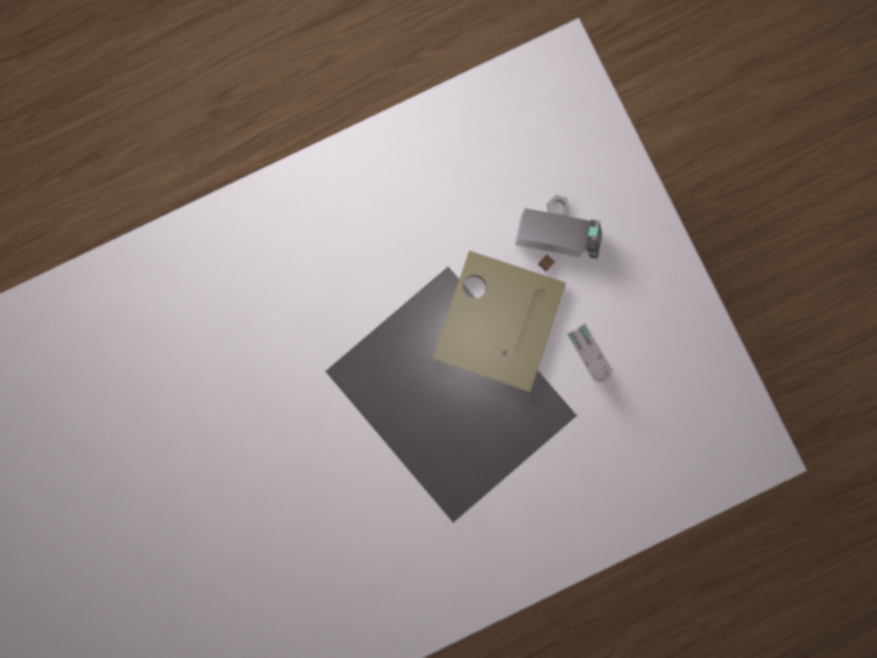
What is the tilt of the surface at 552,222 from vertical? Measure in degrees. around 90 degrees
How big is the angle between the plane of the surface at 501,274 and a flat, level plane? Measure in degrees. around 0 degrees
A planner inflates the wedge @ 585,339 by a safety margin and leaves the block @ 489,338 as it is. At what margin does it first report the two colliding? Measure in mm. around 28 mm
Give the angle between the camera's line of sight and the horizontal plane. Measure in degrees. around 87 degrees
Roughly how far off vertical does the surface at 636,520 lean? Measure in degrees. around 90 degrees
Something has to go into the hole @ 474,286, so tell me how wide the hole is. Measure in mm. around 37 mm
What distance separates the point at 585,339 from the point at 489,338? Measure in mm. around 147 mm
